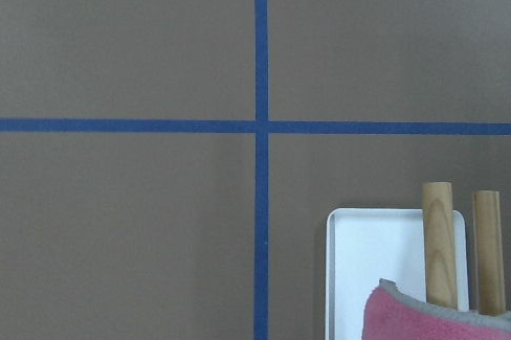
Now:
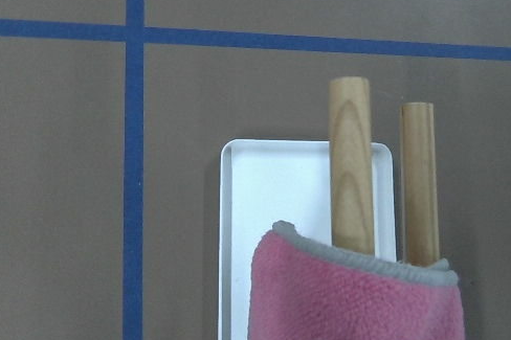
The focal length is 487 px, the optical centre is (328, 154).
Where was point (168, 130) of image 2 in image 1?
[286, 200]
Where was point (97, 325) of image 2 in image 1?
out of view
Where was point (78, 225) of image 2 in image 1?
[222, 274]
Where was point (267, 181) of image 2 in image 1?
[362, 241]
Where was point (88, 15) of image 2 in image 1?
[228, 113]
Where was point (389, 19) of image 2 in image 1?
[459, 105]
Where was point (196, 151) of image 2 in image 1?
[307, 216]
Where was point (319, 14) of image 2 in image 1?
[402, 103]
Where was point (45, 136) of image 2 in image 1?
[199, 206]
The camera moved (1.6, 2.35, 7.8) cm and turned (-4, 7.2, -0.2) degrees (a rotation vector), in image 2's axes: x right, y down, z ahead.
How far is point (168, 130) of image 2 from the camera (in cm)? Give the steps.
In image 1: (286, 200)
Lens distortion: small
With the camera's turn undone = (286, 200) rotated by (4, -7.2, 0.2) degrees = (224, 166)
Disparity in x = 224 − 168 = 56 px
Pixels from centre = 224 − 328 = -104 px
Depth = (focal length × move right − pixels from centre × move ahead) / disparity = (487 × 1.6 − (-104) × 7.8) / 56 = (779.2 − (-811.2)) / 56 = 1590.4 / 56 = 28.4 cm
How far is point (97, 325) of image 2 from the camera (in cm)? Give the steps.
In image 1: out of view, so can't triangulate
Depth ≈ 25.8 cm
